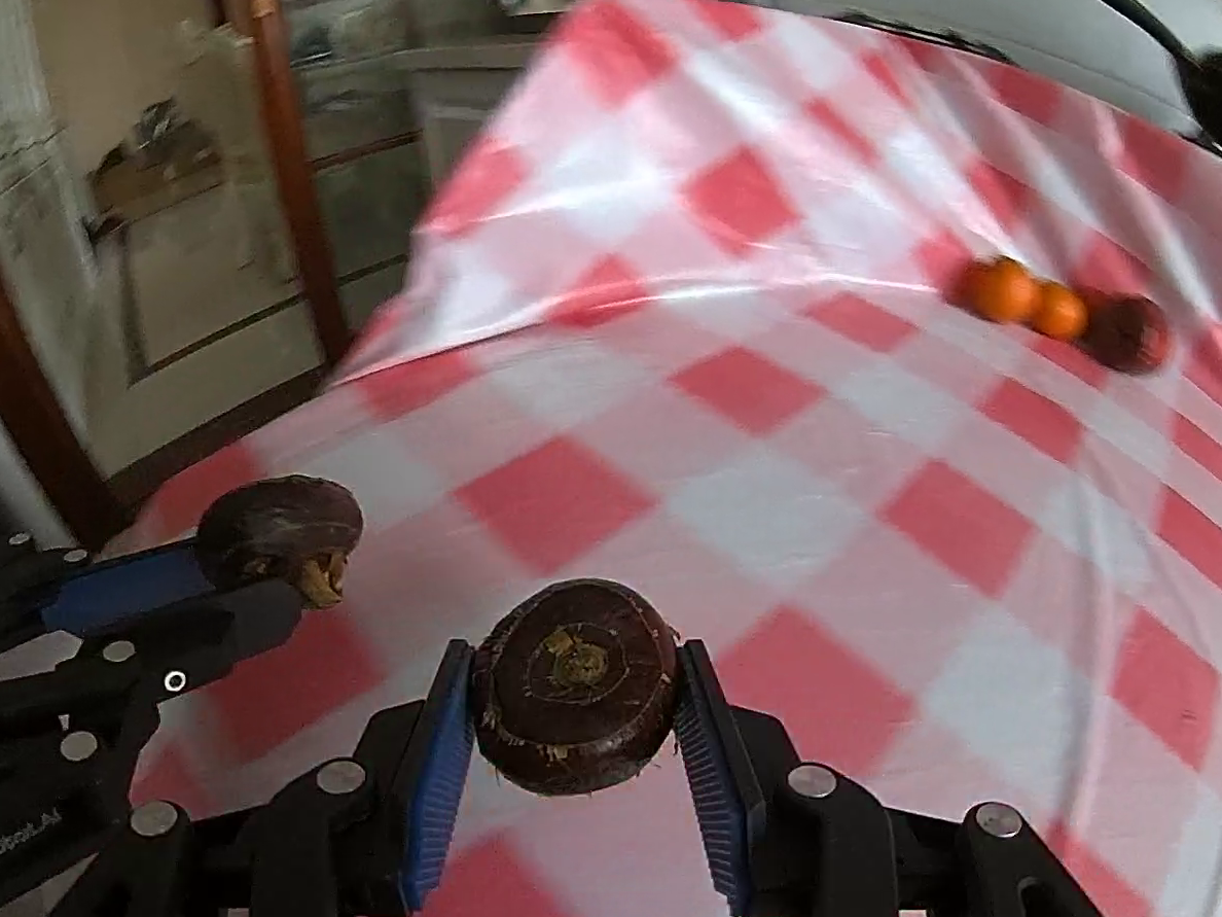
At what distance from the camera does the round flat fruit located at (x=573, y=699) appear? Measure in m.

0.10m

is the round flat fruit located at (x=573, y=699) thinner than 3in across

Yep

